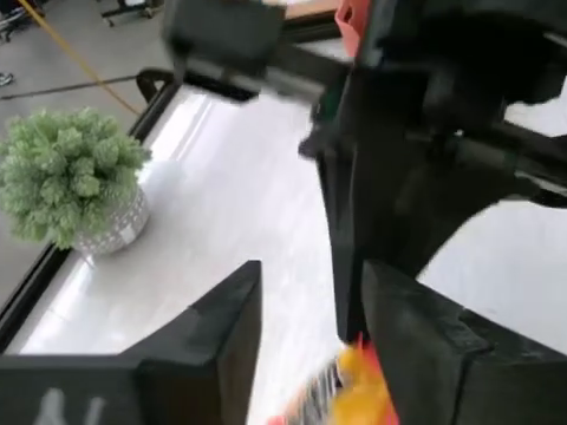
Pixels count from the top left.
Operator: Between the surface at x=39, y=325 and the surface at x=525, y=357, how far is it, in cm? A rough figure will do.
Robot: approx 43 cm
Operator: From where this photo was taken, how far away is the surface at x=357, y=76, in cm? A rough figure will do.
Robot: It's 12 cm away.
Operator: Give me the depth of the surface at x=490, y=180. Use cm. A rough figure will do.
Robot: It's roughly 13 cm from the lens.
Operator: how far away is the surface at x=39, y=325 from the camera in this shot
Use cm. A rough figure will do.
Robot: Somewhere near 37 cm.
Operator: Does the surface at x=418, y=314 fall at a range of less than 4 cm from the camera? Reply YES or NO.
Robot: NO
